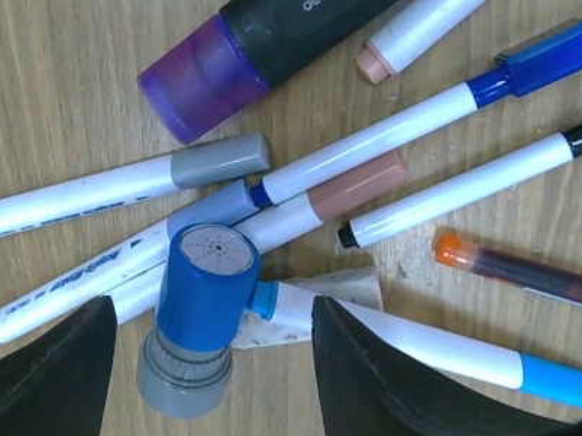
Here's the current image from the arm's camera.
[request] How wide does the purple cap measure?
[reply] Roughly 0.030 meters.
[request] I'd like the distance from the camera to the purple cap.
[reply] Approximately 0.164 meters.
